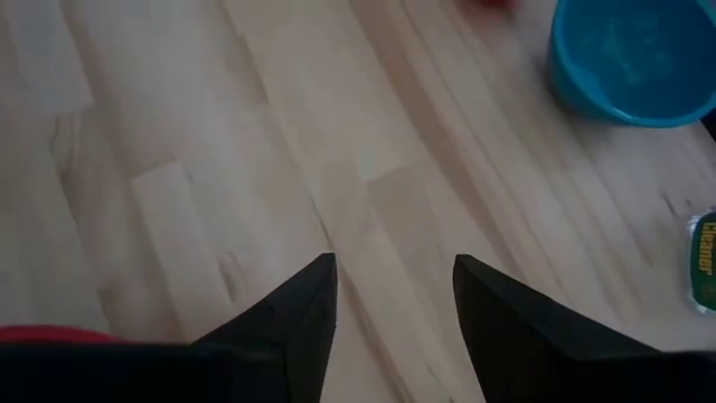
Project the fingertip-to-blue bowl at (627, 56) vector onto the approach axis: how long is it in mm? A rough figure will do. Digits only.
283
Could you work out how far sideways the hand needs to shift to line up with the blue bowl at (627, 56) in mm? A rough figure will do. Digits only. Positive means right.
+251
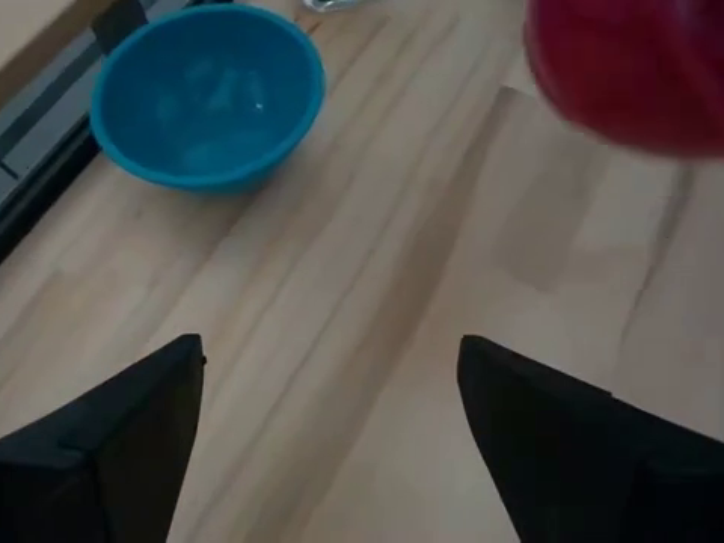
Project the fingertip-to-pink bowl at (656, 68) vector onto the approach axis: how long is it in mm? A rough figure will do. Digits only.
29
Could you work out how far sideways the hand needs to shift to line up with the pink bowl at (656, 68) in mm? A rough figure will do. Digits only. Count right as positive.
+75
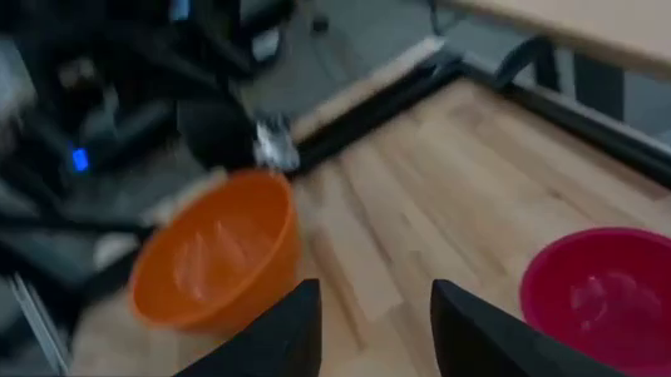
Project the fingertip-to-pink bowl at (628, 298) vector onto the approach axis: how long is it in mm? A rough figure will do. Digits only.
170
Could you work out how far sideways the hand needs to shift to line up with the pink bowl at (628, 298) in mm? A rough figure will do. Digits only. Count right as positive.
+212
